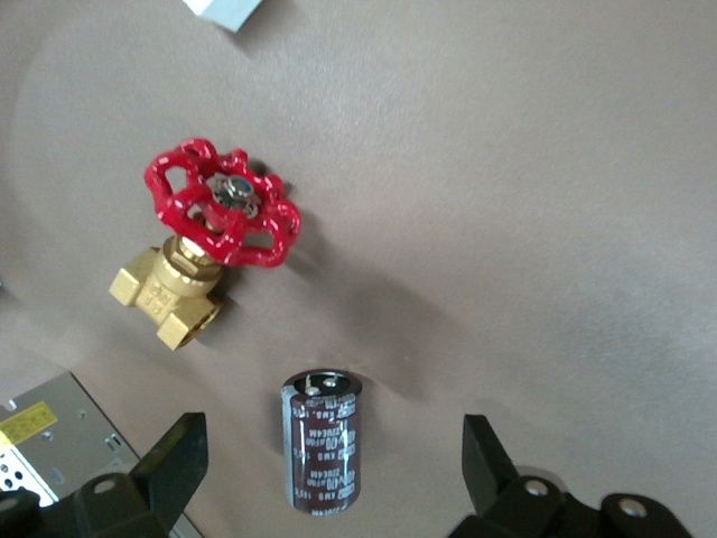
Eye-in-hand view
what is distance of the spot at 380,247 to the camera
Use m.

0.167 metres.

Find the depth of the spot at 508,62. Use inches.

5.9 inches.

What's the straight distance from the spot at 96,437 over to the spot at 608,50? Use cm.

25.2 centimetres.

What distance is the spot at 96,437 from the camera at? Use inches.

7.4 inches.

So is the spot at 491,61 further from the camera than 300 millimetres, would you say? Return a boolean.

False

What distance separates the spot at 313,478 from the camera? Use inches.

6.2 inches.

